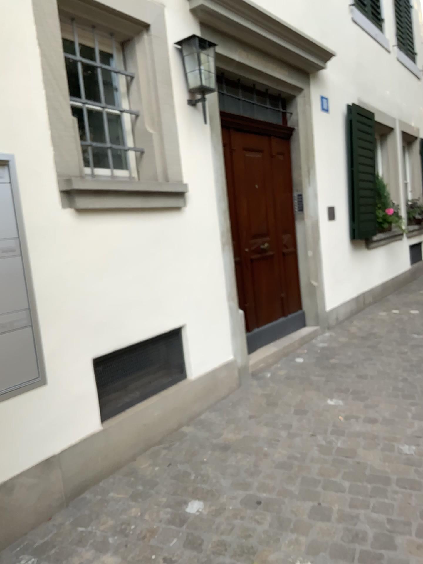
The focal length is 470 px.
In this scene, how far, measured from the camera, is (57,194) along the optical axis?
2.29 m

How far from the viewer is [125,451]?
2.56 metres

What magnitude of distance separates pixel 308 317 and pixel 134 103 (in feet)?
9.15

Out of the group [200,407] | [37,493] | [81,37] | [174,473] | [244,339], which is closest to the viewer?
[37,493]

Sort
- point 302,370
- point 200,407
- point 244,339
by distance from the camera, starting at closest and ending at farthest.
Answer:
point 200,407 → point 302,370 → point 244,339

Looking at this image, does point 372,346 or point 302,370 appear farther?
point 372,346

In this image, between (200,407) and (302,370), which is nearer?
(200,407)

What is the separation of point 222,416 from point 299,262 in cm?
216

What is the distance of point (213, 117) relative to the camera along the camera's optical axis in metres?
3.40

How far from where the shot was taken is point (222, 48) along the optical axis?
358 cm

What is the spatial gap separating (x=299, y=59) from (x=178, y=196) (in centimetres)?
224

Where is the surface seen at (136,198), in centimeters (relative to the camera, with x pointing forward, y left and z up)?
(272, 42, 44)

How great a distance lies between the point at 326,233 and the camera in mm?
4906

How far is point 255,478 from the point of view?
2289mm

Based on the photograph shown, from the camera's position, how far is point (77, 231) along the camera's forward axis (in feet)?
7.84

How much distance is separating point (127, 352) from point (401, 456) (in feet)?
5.08

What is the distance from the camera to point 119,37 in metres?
2.90

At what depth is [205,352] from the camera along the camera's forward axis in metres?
3.32

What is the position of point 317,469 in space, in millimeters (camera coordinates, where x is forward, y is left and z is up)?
(2324, -523, -948)

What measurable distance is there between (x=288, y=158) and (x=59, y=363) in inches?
128

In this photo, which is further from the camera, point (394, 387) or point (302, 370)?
point (302, 370)

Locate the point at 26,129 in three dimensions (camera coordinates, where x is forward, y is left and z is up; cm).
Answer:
(216, 84, 66)

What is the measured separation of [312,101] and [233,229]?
5.29 ft
